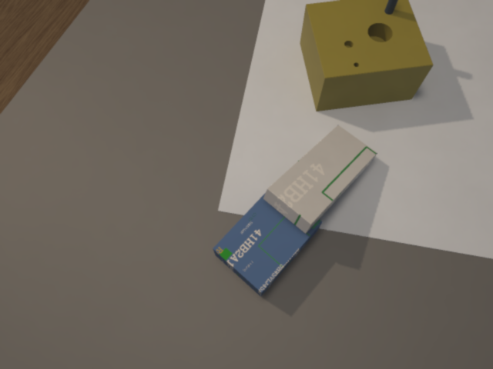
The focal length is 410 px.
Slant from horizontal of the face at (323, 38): 0°
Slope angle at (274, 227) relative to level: 0°
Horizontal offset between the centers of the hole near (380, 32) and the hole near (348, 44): 3 cm
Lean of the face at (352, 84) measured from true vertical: 0°
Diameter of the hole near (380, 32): 2 cm
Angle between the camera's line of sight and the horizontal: 68°
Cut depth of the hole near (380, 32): 2 cm
